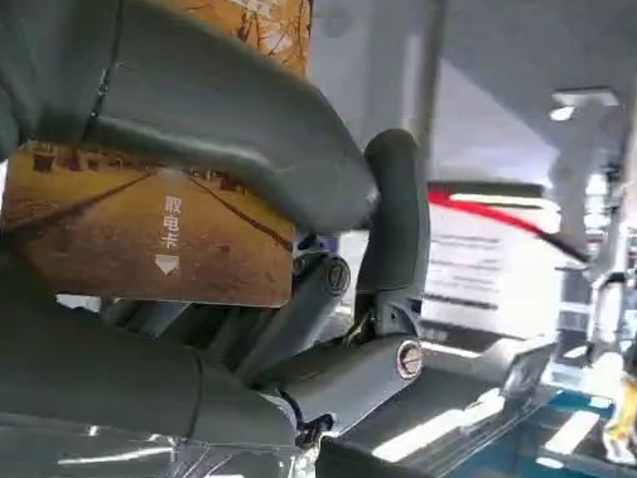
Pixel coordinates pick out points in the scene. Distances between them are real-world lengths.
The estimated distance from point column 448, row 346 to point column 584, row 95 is 504.1cm.
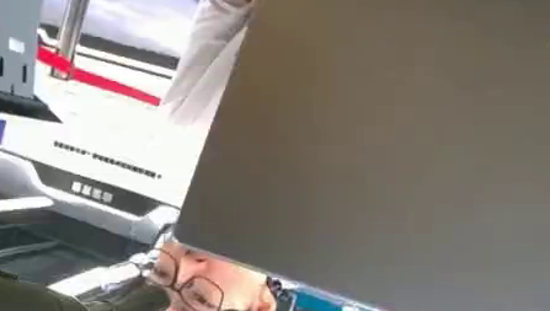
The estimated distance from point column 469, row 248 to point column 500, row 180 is 3.6cm.
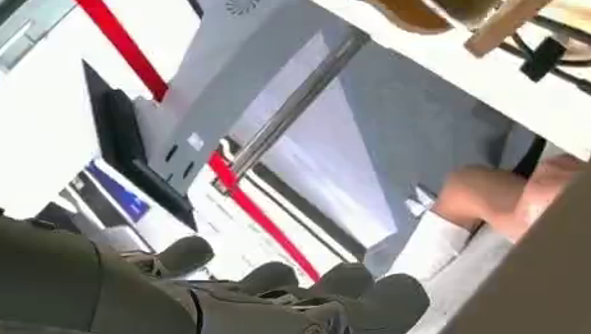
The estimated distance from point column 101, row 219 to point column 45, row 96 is 504.6cm.
